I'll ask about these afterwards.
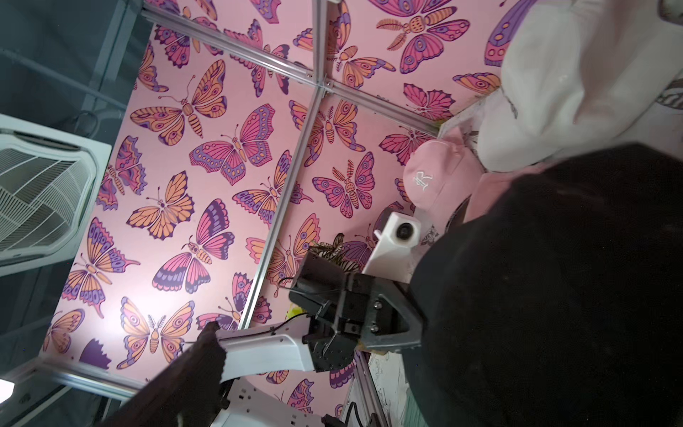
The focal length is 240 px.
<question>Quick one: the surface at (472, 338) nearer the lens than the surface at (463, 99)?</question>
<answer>yes</answer>
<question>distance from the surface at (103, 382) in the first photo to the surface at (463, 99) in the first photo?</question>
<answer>127.9 centimetres</answer>
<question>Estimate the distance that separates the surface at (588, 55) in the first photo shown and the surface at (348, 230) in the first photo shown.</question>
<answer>61.8 centimetres</answer>
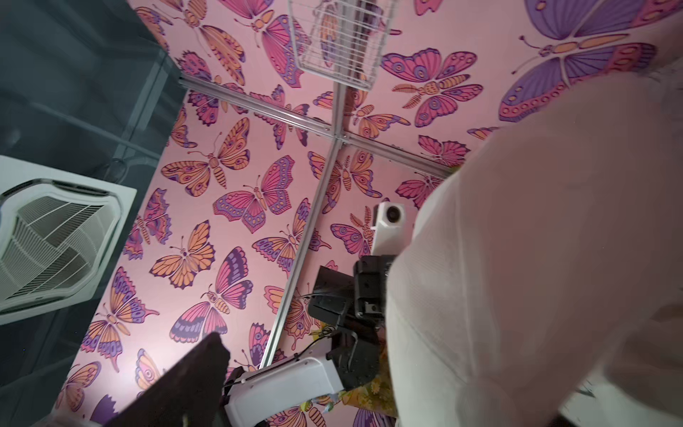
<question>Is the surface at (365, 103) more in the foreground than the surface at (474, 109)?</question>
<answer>no</answer>
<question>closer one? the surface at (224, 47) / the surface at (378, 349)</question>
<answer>the surface at (378, 349)</answer>
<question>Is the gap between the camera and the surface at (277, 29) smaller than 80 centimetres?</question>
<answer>yes</answer>
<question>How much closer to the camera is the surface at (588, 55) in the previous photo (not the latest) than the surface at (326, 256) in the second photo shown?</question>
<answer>52.0 centimetres</answer>
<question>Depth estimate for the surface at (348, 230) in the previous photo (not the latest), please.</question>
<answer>78.7 centimetres</answer>
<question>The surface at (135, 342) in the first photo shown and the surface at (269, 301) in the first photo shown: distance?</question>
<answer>42.3 centimetres</answer>
